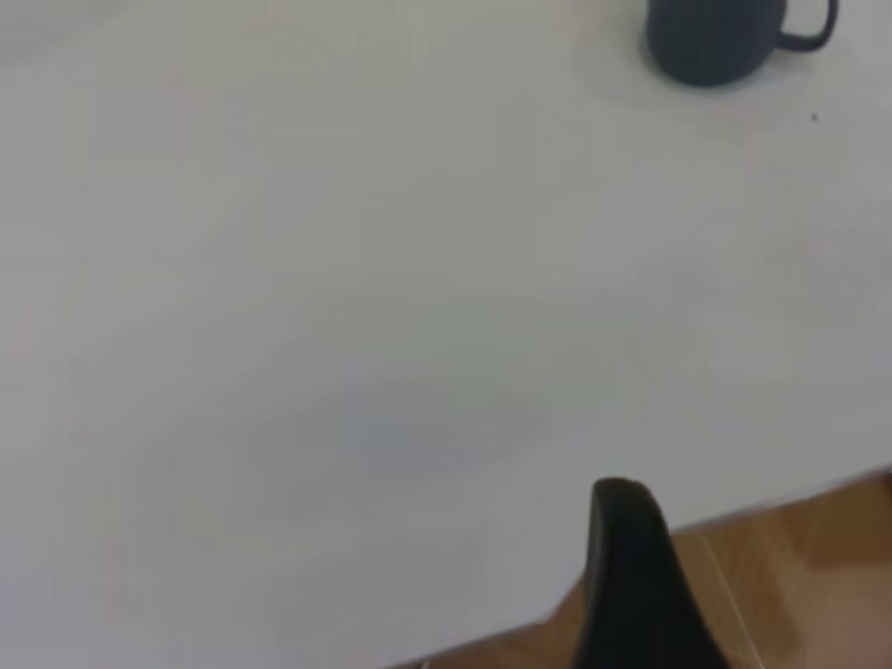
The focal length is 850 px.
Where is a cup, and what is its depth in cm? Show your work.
Location: (717, 36)
Edge pixels: (647, 43), (825, 43)
Size in pixels = 825 - 647 = 178 px
Physical size ≈ 12.5 cm
Depth = focal length · physical size / size in pixels = 850 · 12.5 / 178 = 59.7 cm
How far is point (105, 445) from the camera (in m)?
0.505
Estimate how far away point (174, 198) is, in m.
0.588
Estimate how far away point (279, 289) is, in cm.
55.1
